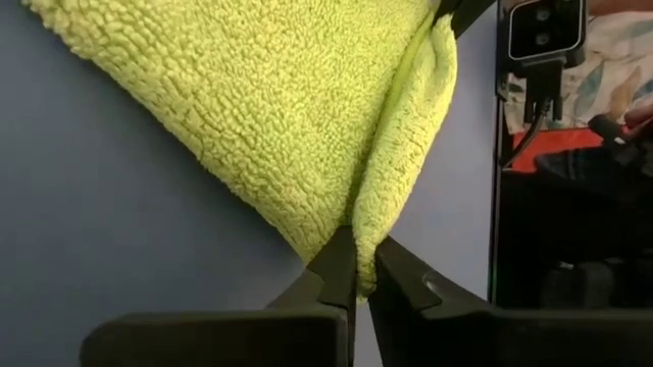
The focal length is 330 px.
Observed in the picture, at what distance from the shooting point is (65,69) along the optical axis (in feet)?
0.227

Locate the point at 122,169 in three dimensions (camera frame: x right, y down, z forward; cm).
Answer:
(-4.9, -0.4, 7.7)

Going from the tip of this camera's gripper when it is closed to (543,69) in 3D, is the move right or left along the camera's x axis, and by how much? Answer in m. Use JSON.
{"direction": "right", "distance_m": 0.149}

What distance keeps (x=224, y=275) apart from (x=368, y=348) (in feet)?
0.262

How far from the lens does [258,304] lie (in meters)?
0.105

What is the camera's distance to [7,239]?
0.065 meters

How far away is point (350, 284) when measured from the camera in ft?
0.225

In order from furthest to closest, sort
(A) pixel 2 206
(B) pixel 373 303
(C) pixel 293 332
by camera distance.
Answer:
(B) pixel 373 303, (A) pixel 2 206, (C) pixel 293 332

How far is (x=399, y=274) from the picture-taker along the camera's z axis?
0.071 meters

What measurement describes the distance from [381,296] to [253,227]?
0.045 meters

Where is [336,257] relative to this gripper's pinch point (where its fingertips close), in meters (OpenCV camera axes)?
(-0.008, -0.002, -0.028)

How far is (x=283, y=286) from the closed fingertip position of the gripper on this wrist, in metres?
0.030

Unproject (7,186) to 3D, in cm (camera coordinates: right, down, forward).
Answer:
(-6.3, 0.0, 6.4)

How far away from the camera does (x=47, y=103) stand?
67mm

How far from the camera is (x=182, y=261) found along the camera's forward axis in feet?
0.290

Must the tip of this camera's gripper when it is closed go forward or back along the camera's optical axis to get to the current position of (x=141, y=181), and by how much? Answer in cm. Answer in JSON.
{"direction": "back", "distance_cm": 2.9}

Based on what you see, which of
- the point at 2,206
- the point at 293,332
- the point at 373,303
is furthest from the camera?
the point at 373,303

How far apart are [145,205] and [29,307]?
0.097 feet

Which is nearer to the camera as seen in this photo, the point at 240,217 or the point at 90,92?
the point at 90,92

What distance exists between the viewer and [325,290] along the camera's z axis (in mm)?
65

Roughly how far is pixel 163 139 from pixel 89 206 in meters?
0.023

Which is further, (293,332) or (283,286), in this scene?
(283,286)

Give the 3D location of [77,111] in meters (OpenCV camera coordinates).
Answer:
(-0.054, -0.016, 0.071)

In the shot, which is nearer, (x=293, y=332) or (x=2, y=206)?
(x=293, y=332)

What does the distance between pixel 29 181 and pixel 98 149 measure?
1.4 centimetres

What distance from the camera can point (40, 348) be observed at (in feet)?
0.228

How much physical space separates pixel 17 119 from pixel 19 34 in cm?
1.7
